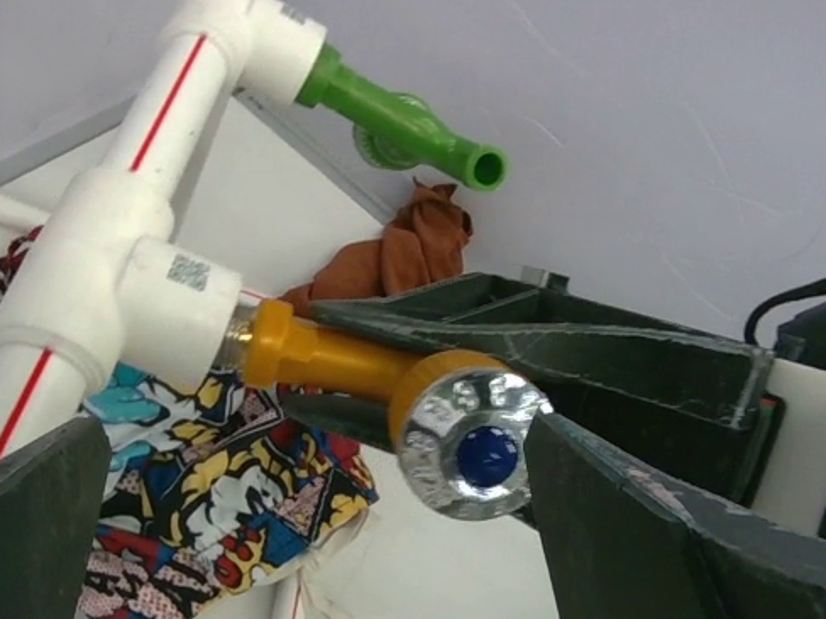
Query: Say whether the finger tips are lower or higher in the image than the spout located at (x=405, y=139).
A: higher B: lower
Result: B: lower
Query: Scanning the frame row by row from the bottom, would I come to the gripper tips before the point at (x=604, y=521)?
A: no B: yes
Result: A: no
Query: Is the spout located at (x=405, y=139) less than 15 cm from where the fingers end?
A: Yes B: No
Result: B: No
